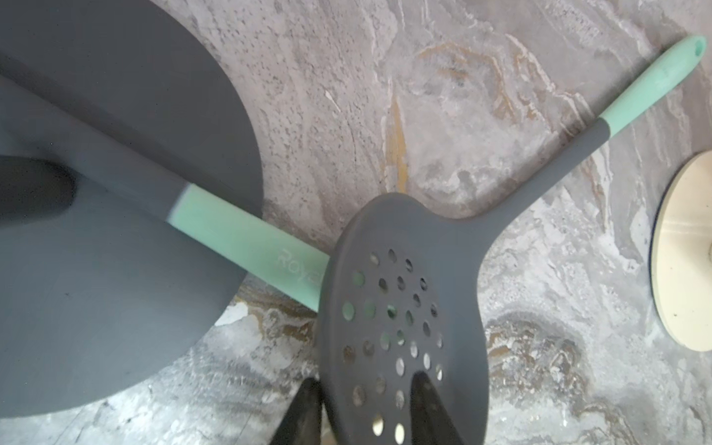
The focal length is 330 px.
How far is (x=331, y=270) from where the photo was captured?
3.79 inches

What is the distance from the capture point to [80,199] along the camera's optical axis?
0.115 m

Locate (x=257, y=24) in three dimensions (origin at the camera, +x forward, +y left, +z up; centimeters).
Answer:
(12.8, 3.9, 7.3)

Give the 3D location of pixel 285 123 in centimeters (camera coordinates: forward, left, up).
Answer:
(13.6, 2.9, 3.8)

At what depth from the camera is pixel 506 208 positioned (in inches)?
6.61

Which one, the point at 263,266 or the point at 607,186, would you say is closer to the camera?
the point at 263,266

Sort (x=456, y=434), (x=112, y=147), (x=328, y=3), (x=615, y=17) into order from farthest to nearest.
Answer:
(x=615, y=17) > (x=328, y=3) > (x=112, y=147) > (x=456, y=434)

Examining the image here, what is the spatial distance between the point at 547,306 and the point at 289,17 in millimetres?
195

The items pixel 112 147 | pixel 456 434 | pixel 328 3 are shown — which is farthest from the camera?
pixel 328 3

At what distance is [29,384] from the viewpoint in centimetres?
11.8

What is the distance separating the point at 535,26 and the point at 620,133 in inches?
3.42

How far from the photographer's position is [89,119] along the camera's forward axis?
11.1cm

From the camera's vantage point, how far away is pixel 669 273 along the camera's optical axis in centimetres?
21.7

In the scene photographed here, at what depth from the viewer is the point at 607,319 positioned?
20.9 centimetres

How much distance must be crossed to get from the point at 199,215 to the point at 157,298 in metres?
0.035

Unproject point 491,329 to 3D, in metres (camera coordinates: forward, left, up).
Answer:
(0.180, -0.073, -0.053)

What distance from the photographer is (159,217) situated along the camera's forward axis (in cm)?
11.5

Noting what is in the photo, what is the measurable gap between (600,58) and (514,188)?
9.6 centimetres

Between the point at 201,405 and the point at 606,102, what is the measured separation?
0.842 feet

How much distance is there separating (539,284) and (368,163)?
0.121 metres

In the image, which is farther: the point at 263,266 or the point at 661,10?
the point at 661,10

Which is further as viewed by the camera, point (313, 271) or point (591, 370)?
point (591, 370)

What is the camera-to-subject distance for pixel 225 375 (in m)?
0.140
